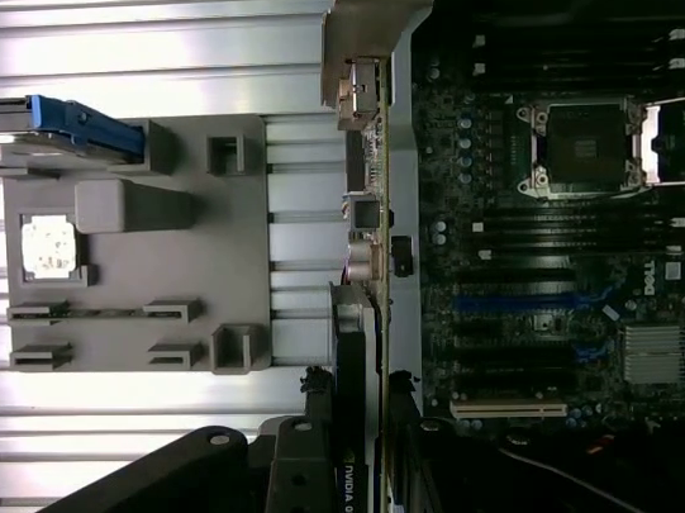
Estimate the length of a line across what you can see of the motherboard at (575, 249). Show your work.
Real span ~ 30.7 cm
Edges: (573, 27), (577, 427)
Span in the image = sqrt((577 - 573)**2 + (427 - 27)**2) = 400 px
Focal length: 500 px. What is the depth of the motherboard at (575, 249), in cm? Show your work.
Depth = focal length * real span / span in the image = 500 * 30.7 / 400 = 38.4 cm
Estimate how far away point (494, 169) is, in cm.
37.7
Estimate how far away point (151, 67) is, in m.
0.407
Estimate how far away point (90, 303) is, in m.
0.413
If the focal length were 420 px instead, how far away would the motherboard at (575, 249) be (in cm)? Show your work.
Depth = focal length * real span / span in the image = 420 * 30.7 / 400 = 32.2 cm
